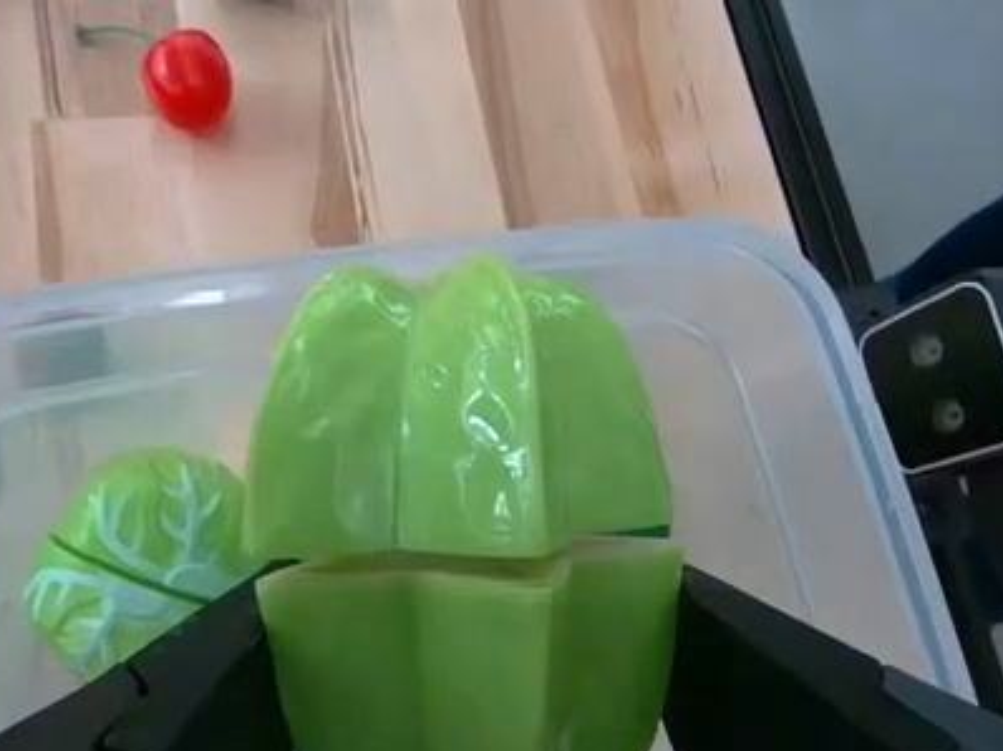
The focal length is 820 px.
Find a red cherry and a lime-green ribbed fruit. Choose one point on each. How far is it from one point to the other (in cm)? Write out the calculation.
Red cherry: pixel (185, 74), depth ≈ 22.0 cm
Lime-green ribbed fruit: pixel (462, 454), depth ≈ 8.2 cm
Difference across the image ≈ 12.4 cm
Depth difference = 22.0 − 8.2 = 13.8 cm
Distance = √(difference across the image² + depth difference²) = √(12.4² + 13.8²) = 18.6 cm
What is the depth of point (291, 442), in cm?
8.8
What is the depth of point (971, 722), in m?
0.064
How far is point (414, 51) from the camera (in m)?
0.255
